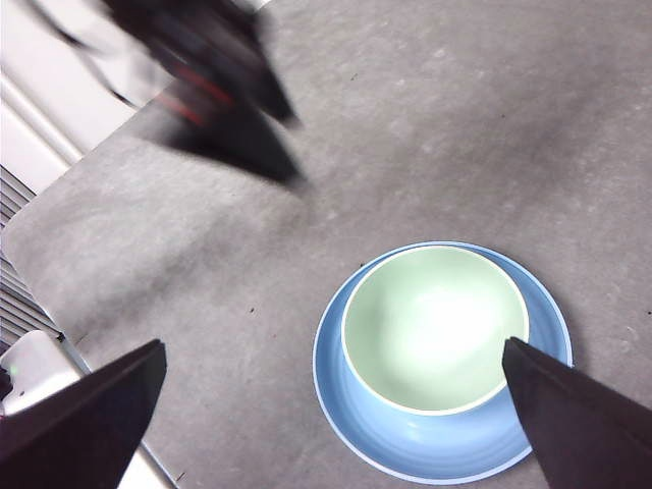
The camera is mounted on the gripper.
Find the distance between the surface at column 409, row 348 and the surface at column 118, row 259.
0.390 m
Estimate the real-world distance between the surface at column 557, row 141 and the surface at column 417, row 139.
0.148 m
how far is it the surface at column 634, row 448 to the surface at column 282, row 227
0.461 m
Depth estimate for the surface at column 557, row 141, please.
0.470 m
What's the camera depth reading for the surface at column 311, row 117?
0.624 m
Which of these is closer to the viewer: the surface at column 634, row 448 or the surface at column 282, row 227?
the surface at column 634, row 448
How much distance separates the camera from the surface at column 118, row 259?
0.578 m
